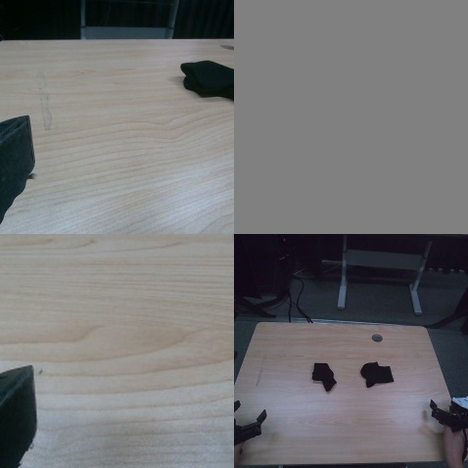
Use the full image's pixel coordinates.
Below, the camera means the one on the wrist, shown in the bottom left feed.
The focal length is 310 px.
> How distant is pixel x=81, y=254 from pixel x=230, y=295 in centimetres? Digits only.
11.0
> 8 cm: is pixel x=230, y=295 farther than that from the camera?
Yes.
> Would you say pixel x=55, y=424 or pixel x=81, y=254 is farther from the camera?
pixel x=81, y=254
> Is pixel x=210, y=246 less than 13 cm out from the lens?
No.
